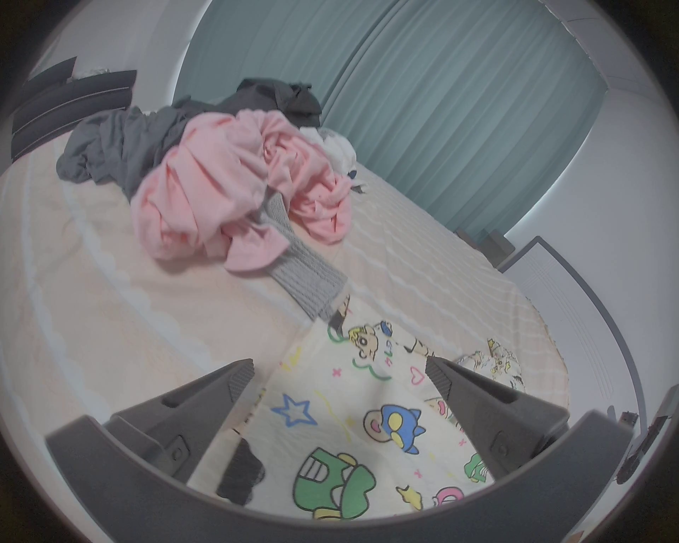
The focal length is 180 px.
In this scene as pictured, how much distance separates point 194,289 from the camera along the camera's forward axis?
12.5cm

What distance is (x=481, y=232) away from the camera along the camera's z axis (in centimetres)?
133.7

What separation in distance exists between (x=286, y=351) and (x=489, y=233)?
1.84m

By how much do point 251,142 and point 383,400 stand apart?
0.25m

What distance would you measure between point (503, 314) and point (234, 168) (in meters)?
0.83

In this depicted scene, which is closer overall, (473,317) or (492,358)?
(492,358)

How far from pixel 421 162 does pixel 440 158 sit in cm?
13.8

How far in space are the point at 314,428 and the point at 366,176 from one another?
86.4 centimetres

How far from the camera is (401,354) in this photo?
7.34 inches

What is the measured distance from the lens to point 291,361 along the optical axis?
126 millimetres

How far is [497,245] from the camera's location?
1169mm

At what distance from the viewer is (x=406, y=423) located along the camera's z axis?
11.3cm

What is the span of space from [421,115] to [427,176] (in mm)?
433

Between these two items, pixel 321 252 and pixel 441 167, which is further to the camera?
pixel 441 167

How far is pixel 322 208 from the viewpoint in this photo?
249 mm

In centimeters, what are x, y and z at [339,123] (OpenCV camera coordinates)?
(-0.1, -102.1, 104.5)

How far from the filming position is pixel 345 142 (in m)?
0.32

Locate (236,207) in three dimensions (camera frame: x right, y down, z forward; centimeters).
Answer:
(-7.7, -4.8, 12.3)

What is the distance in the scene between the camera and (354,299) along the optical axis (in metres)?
0.19

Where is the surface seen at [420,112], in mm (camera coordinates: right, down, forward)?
(534, -1045, 903)

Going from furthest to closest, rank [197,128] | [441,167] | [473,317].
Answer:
[441,167]
[473,317]
[197,128]

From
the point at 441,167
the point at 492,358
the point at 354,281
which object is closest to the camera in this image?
the point at 354,281

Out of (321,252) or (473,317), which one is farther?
(473,317)
